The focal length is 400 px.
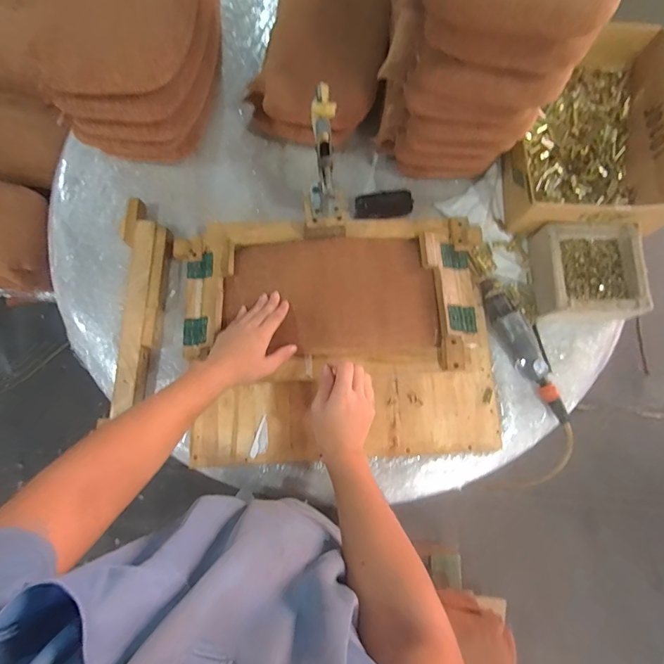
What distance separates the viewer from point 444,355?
67.7cm

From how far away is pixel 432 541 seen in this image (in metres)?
1.299

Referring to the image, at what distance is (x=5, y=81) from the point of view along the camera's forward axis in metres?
1.120

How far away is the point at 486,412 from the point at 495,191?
17.35 inches

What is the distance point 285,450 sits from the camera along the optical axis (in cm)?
68.5

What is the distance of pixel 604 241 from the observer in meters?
0.745

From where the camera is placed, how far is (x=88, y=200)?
0.793 metres

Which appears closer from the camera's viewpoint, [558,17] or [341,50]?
[558,17]

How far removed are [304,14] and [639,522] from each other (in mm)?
1763

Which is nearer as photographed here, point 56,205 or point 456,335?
point 456,335

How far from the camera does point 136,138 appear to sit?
0.688 metres

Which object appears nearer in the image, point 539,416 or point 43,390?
point 539,416

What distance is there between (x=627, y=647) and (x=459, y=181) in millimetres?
1602

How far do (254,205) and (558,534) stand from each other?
1.533 metres

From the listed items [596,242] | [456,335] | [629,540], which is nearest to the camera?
[456,335]

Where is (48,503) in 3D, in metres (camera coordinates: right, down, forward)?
(-0.244, 0.147, 0.342)

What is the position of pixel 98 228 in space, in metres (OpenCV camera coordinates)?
(-0.453, -0.200, 0.774)

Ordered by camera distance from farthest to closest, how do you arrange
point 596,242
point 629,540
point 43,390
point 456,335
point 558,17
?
point 43,390 → point 629,540 → point 596,242 → point 456,335 → point 558,17

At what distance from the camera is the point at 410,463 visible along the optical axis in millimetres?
701

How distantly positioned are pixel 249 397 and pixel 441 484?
0.371 m

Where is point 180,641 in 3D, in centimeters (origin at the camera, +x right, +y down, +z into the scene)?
(-8.5, 17.5, 22.4)

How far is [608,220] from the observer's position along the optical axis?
710 millimetres

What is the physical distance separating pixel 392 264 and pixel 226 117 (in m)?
0.473
